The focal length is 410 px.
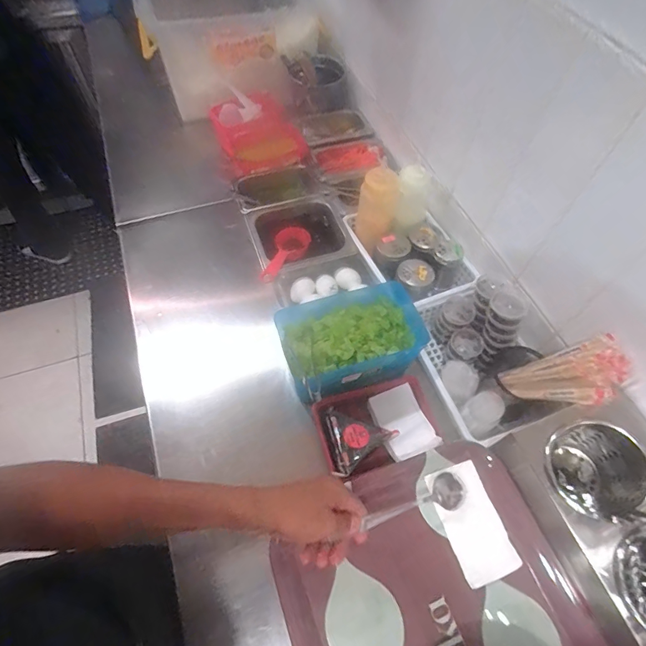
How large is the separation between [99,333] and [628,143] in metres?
1.803

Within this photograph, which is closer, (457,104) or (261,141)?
(457,104)

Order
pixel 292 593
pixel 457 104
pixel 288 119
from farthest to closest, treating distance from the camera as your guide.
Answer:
1. pixel 288 119
2. pixel 457 104
3. pixel 292 593

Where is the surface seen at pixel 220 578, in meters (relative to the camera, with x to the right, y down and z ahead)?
(-0.135, 0.336, 0.534)

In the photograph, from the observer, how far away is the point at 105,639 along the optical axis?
455 millimetres

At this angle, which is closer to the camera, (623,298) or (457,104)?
(623,298)

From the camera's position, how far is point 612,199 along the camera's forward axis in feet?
1.547

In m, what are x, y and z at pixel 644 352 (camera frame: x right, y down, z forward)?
(0.382, 0.035, 0.483)

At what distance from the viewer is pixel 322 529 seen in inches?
15.38

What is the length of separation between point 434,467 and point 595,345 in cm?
25.6

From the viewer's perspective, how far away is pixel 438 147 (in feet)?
2.565

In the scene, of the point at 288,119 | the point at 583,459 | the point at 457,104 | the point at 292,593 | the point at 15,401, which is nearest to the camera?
the point at 292,593

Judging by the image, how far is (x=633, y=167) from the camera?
0.437 metres

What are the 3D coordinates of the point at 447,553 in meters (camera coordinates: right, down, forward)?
(0.151, 0.279, 0.492)

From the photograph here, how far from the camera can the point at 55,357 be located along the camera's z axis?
1598 mm

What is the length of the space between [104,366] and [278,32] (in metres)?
1.397

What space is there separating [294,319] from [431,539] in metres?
0.362

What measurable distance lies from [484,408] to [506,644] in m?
0.275

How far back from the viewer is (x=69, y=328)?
1663mm

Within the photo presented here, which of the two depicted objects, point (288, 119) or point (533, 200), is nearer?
point (533, 200)

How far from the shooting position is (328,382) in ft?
1.947

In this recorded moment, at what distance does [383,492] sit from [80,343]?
5.079 ft

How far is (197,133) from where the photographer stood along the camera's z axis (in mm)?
1132
